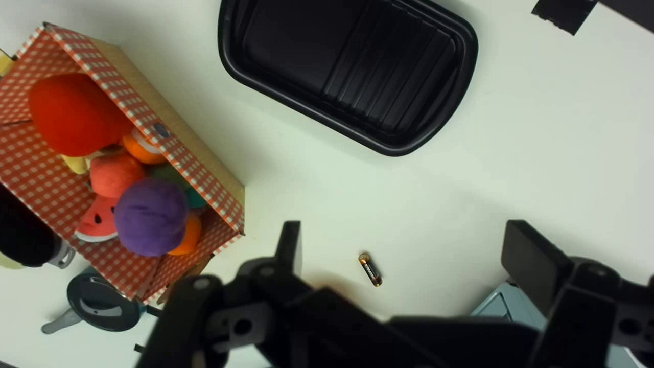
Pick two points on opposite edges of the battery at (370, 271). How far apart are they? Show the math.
Physical span ≈ 5.3 cm
Edges: (361, 253), (379, 286)
Span in pixels = sqrt((379 - 361)^2 + (286 - 253)^2) = 38 px
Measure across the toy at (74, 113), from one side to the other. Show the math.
Physical span ≈ 6.6 cm
Edges: (45, 140), (102, 90)
Span in pixels = sqrt((102 - 45)^2 + (140 - 90)^2) = 76 px
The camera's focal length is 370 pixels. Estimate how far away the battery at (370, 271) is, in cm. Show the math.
Distance = focal length * physical span / span in pixels = 370 * 5.3 / 38 = 51.6 cm
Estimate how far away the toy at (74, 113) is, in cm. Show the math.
Distance = focal length * physical span / span in pixels = 370 * 6.6 / 76 = 32.1 cm
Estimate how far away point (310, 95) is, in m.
0.413
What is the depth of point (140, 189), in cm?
36.5
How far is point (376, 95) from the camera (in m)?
0.409
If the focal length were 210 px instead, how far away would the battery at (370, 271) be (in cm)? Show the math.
Distance = focal length * physical span / span in pixels = 210 * 5.3 / 38 = 29.3 cm
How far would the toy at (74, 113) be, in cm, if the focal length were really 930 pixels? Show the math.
Distance = focal length * physical span / span in pixels = 930 * 6.6 / 76 = 80.8 cm
